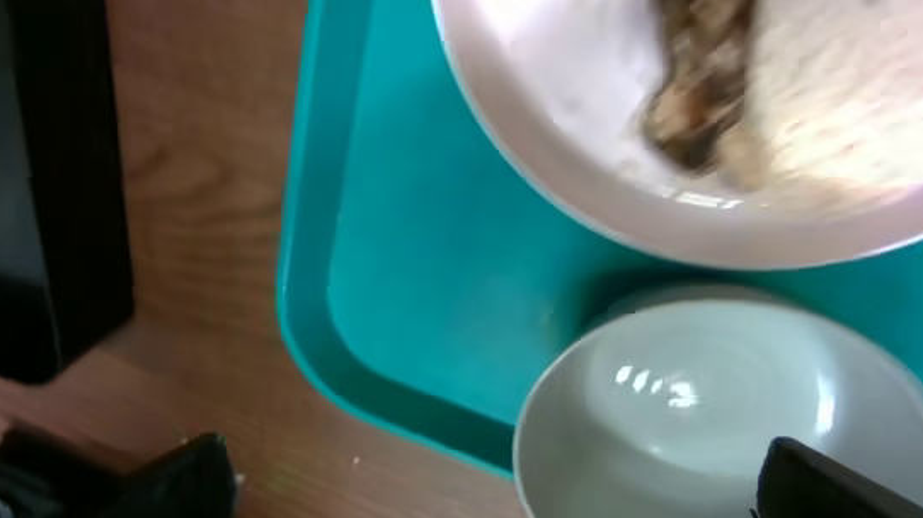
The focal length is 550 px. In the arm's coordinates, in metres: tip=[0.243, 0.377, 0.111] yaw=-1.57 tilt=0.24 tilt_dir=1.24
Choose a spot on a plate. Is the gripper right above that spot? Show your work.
Plate: pixel (533, 113)
Spot straight below the gripper: (566, 253)
Offset right in the picture ≈ -0.012 m
Offset up in the picture ≈ 0.050 m
Picture right, in the arm's axes = (cos(yaw), sin(yaw)) = (cos(-1.57), sin(-1.57)) = (0.001, -1.000)
Picture up, in the arm's axes = (-sin(yaw), cos(yaw)) = (1.000, 0.001)
Move = offset right × picture right + offset up × picture up = -0.012 × (0.001, -1.000) + 0.050 × (1.000, 0.001) = (0.050, 0.012) m
New position = tip + move = (0.243, 0.377) + (0.050, 0.012) = (0.293, 0.389) m
Distance to move = √(0.050² + 0.012²) = 0.051 m
Lined up (within 0.02 m)? 0.051 ≥ 0.02, so no
